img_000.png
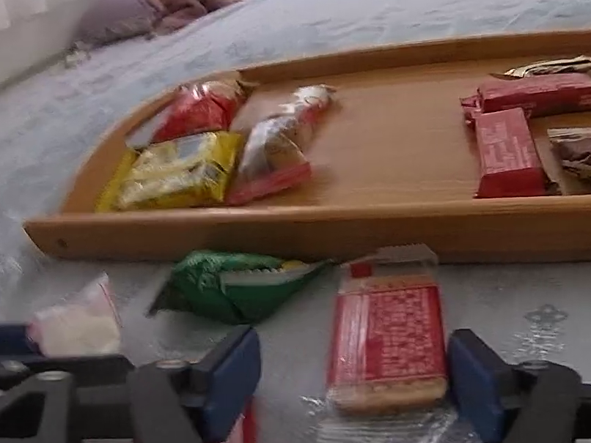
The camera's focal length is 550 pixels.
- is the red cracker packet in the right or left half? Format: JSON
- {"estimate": "right"}
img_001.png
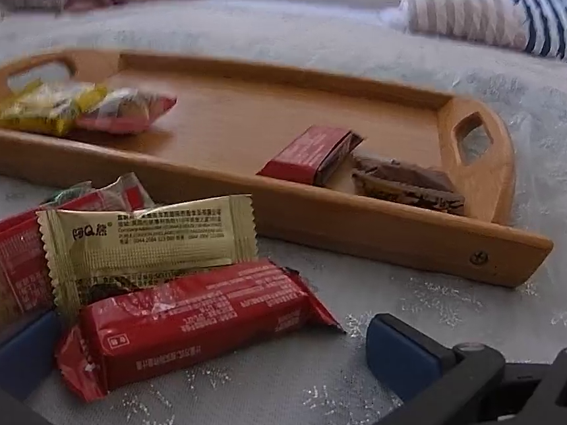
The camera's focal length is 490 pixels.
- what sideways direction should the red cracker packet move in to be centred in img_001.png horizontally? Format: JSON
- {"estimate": "right"}
